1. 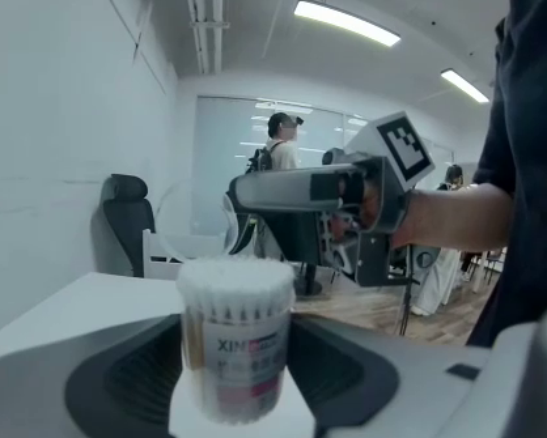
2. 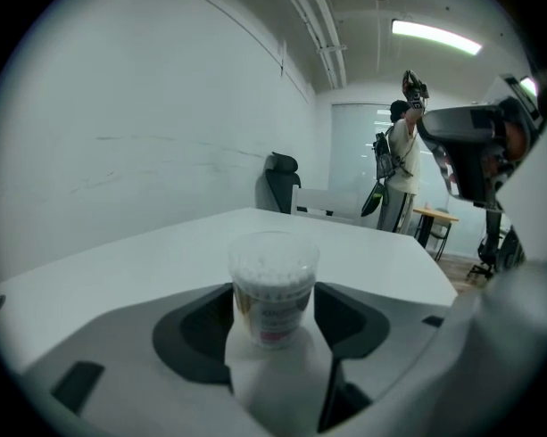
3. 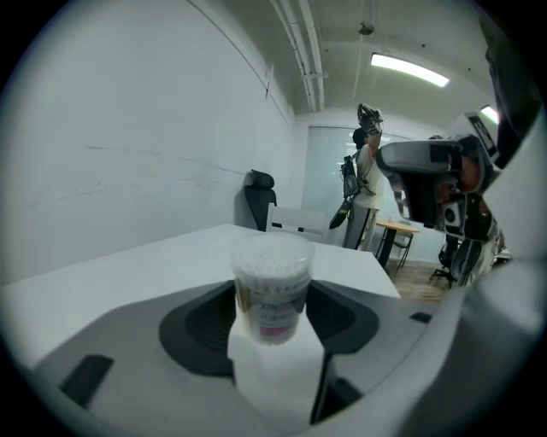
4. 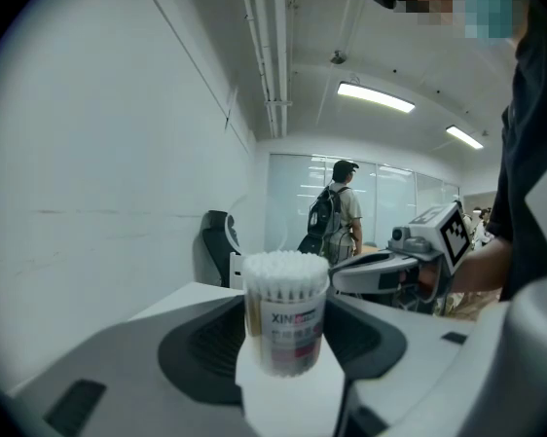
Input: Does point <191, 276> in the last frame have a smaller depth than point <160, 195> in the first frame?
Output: Yes.
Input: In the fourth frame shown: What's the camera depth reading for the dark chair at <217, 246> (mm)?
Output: 1172
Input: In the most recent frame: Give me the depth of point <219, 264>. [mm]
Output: 1086
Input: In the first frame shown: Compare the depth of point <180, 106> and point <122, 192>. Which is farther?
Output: point <180, 106>
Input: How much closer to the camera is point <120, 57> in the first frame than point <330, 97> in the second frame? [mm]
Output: 971
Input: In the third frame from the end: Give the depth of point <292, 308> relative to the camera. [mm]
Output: 69
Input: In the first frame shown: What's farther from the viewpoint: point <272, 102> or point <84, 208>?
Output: point <272, 102>
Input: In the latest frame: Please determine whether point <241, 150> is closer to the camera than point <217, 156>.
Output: No.
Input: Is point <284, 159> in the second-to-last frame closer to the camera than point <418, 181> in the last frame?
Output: Yes.
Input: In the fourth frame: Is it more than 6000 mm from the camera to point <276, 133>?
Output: No.
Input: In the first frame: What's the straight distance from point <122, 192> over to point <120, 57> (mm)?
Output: 890
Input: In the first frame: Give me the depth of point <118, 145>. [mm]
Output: 967
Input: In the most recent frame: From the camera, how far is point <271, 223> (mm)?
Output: 2633
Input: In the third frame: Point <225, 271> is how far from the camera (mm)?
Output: 245
